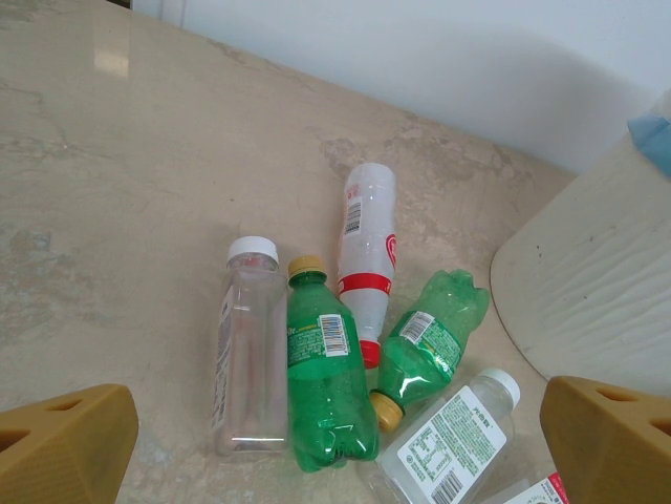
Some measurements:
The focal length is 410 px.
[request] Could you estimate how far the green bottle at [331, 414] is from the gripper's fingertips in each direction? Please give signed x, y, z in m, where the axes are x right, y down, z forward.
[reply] [0.000, 0.075, 0.176]
